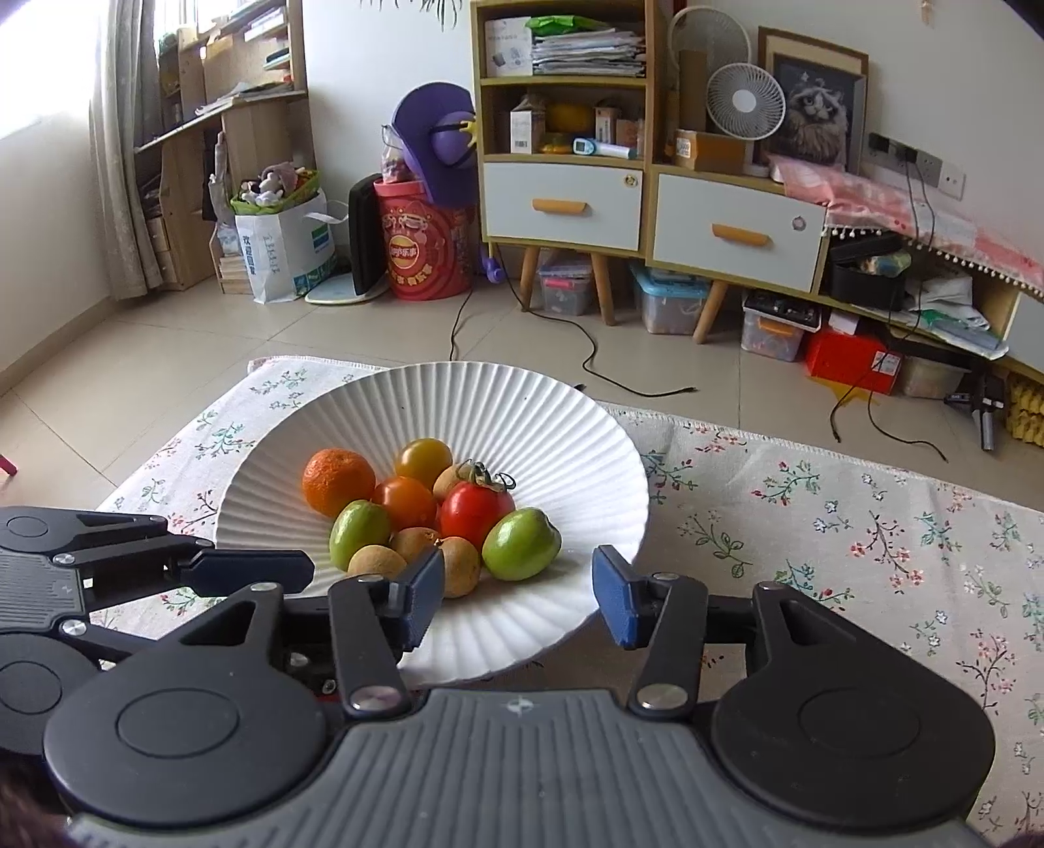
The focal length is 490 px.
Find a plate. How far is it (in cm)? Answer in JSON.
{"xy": [574, 463], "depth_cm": 24.4}
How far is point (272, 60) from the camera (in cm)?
114.8
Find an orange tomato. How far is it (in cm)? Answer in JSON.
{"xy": [404, 499], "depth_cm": 22.4}
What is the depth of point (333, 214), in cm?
132.1
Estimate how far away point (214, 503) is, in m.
0.266
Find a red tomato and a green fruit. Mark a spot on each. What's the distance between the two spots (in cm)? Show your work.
Red tomato: pixel (473, 507), depth ~ 20.6 cm
Green fruit: pixel (523, 543), depth ~ 18.8 cm
Offset in the image plane ~ 2.4 cm
Depth offset = 20.6 - 18.8 = 1.8 cm
Distance = sqrt(offset in the image plane**2 + depth offset**2) = sqrt(2.4**2 + 1.8**2) = 3.0 cm
